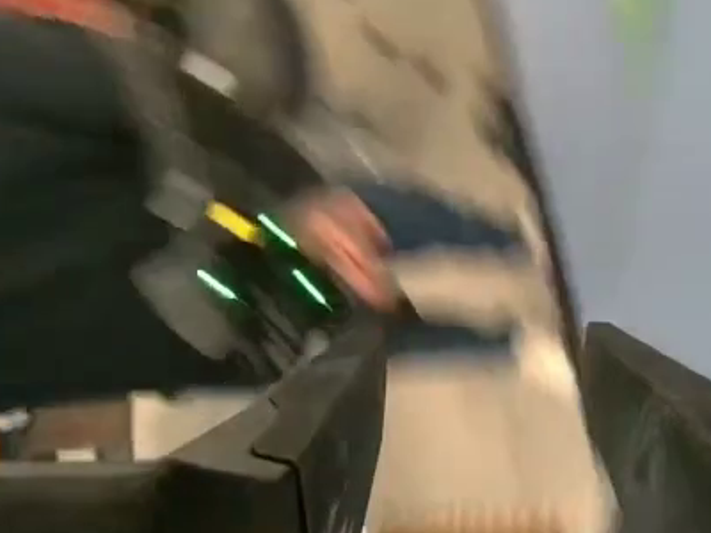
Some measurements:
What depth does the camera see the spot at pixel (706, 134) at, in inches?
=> 16.4 in or so.
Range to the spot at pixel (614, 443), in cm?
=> 8.6 cm, roughly.
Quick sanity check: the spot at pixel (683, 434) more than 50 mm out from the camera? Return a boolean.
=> True
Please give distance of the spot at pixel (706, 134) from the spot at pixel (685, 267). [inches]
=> approx 4.2 in
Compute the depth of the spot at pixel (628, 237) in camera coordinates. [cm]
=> Roughly 46.5 cm.
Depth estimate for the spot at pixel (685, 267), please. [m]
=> Estimated at 0.422 m.
